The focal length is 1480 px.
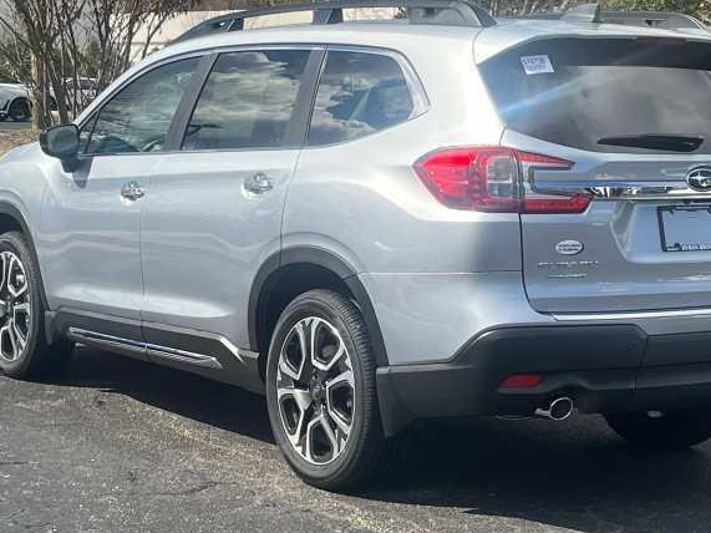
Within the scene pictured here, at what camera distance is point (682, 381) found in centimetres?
499

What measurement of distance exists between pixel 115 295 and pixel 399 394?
2.02 meters

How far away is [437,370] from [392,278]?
1.20 ft

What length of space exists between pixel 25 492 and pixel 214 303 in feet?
3.49

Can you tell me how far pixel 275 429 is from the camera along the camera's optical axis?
18.7 feet

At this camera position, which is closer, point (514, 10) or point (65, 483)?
point (65, 483)

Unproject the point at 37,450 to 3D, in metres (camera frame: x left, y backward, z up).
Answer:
(1.30, -6.11, -0.75)

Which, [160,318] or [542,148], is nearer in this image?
[542,148]

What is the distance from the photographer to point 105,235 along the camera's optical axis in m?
6.65

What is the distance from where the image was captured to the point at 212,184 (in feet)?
19.7

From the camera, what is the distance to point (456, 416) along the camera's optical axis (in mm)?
4940

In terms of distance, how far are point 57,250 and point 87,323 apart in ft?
1.36

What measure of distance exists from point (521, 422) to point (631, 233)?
1969mm

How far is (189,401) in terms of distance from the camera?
7.15m

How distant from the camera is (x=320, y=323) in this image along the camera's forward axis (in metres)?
5.43

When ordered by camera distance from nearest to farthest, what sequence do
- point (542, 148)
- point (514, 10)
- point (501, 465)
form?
point (542, 148) → point (501, 465) → point (514, 10)

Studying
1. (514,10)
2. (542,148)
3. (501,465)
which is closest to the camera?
(542,148)

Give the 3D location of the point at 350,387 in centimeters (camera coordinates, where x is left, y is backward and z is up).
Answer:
(2, -535, -44)

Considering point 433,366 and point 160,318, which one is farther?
point 160,318

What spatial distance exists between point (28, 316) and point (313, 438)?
231cm

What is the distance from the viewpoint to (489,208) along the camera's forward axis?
4.85 meters

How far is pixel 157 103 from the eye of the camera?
6.62 meters

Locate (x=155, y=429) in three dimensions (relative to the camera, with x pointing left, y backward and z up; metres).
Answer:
(0.88, -6.54, -0.72)
